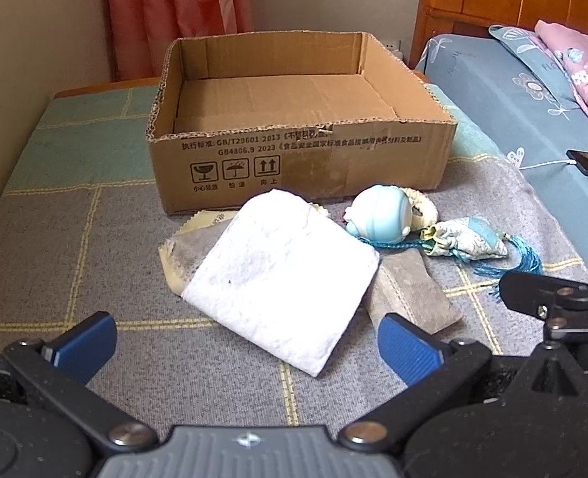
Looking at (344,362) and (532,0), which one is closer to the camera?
(344,362)

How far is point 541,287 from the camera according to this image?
14.4cm

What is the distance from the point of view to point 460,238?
309mm

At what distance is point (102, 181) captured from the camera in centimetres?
36.0

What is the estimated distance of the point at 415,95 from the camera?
38.4cm

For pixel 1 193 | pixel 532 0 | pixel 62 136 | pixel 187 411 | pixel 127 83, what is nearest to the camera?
pixel 187 411

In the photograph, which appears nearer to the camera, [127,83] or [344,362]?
[344,362]

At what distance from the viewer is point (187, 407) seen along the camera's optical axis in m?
0.23

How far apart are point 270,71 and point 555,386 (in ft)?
1.67

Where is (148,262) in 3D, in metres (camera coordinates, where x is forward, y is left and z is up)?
(0.299, 0.113, -0.019)

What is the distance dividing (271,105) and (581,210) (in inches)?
24.73

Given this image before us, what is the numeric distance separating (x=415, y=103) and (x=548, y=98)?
31.07 inches

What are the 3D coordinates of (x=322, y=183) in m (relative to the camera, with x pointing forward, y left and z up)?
(0.338, -0.024, 0.047)

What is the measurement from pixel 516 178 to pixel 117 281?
0.41 m

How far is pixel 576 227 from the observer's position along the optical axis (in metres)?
0.64

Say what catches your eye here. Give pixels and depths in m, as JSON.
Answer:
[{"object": "thin yellowish sheet", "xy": [182, 243], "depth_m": 0.270}, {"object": "white folded cloth", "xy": [285, 279], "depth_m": 0.265}]

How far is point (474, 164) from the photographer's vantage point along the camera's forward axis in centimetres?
41.4

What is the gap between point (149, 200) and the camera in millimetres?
347
